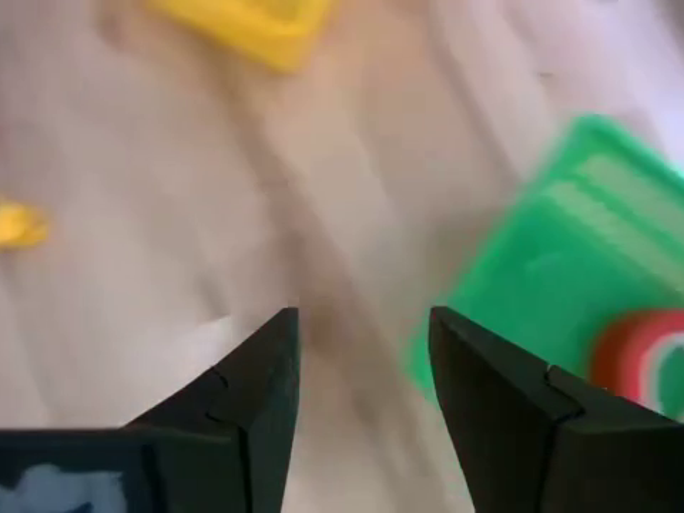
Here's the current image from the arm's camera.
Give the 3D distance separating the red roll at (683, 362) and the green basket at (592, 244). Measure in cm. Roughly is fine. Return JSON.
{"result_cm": 6}
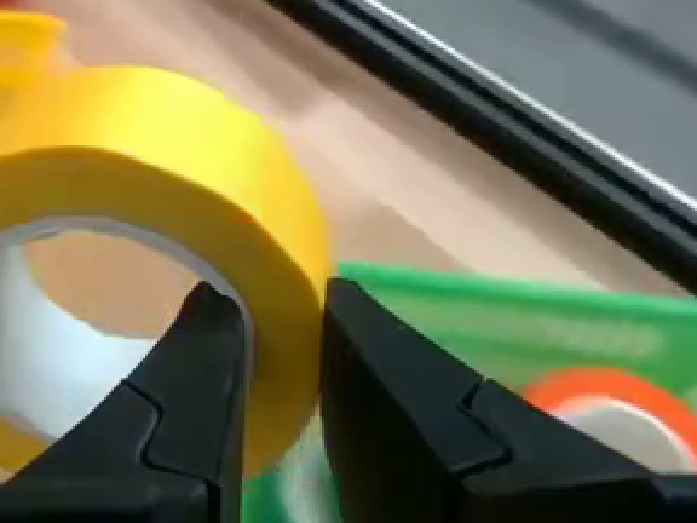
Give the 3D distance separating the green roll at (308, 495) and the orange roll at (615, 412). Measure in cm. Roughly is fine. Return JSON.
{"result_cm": 9}
